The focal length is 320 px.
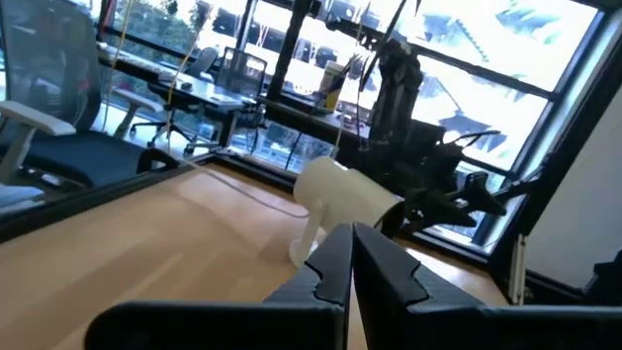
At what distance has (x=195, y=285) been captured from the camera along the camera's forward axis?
1.267ft

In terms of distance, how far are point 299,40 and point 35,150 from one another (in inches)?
46.56

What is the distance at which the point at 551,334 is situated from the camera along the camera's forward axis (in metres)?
0.03

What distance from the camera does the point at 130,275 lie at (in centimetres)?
36.7

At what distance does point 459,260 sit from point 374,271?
0.77 metres

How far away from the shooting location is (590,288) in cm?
72.9

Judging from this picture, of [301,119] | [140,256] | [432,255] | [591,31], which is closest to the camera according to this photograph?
[140,256]

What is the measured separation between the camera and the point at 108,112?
82.74 inches

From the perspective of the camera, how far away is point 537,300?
72.2 centimetres

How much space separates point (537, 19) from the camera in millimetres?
2813

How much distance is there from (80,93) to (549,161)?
6.337 feet

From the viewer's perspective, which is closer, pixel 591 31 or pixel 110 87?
pixel 110 87

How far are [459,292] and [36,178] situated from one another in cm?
172.3

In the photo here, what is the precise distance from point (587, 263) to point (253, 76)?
9.737 ft

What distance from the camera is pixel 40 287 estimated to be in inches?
12.27

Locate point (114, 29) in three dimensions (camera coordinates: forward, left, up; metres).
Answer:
(3.532, 2.172, 1.611)

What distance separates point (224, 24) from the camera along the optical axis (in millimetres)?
3316

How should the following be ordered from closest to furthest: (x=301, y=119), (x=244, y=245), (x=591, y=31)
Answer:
(x=244, y=245)
(x=301, y=119)
(x=591, y=31)

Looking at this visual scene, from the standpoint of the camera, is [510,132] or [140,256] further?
[510,132]

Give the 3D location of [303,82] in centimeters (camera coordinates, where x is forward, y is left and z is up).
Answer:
(129.9, 3.2, 37.3)

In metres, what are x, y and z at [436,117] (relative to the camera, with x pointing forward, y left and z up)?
(3.191, -1.254, 0.578)

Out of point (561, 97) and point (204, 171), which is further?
point (561, 97)

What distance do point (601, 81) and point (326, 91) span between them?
97.7 centimetres
